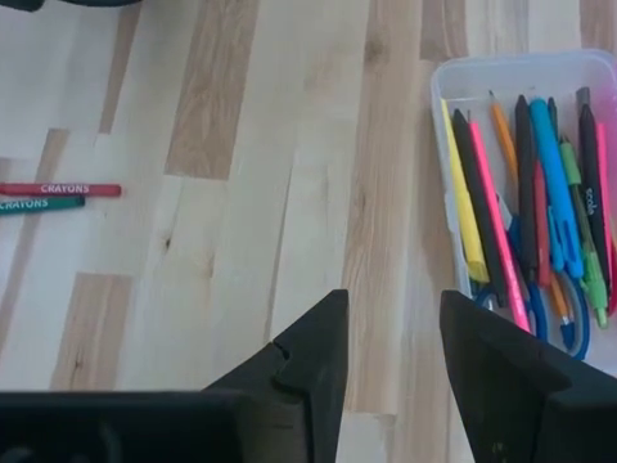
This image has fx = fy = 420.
On which side of the green crayon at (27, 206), right or left as the camera sees it, should a brace go so it doesn't tip when the gripper pushes it sideways?
[a] right
[b] left
Answer: [b]
Of the two upright gridlines in a rule-of-thirds overlay, which one, right or left, is closer to the green crayon?
[a] left
[b] right
Answer: [a]
